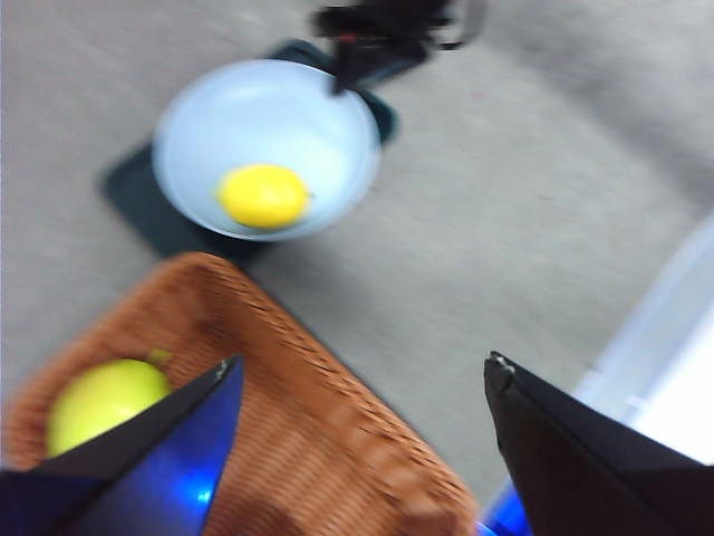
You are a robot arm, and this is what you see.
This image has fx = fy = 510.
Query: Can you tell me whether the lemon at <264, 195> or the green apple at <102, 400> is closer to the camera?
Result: green apple
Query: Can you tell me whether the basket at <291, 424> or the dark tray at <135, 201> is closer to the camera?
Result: basket
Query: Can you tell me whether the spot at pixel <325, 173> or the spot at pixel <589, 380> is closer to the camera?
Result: spot at pixel <589, 380>
